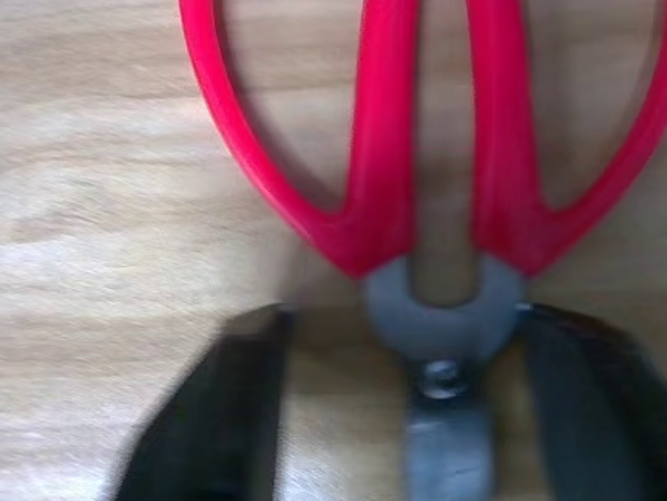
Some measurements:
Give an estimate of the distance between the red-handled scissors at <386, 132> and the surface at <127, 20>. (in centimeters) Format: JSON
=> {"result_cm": 5.2}
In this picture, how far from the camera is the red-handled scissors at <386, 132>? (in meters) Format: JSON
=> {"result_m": 0.101}
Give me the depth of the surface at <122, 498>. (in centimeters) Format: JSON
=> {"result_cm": 6.6}
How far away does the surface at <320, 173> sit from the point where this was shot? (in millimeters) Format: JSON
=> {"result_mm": 108}
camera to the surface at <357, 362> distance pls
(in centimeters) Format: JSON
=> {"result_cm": 10.3}
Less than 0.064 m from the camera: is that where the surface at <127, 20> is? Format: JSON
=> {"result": false}
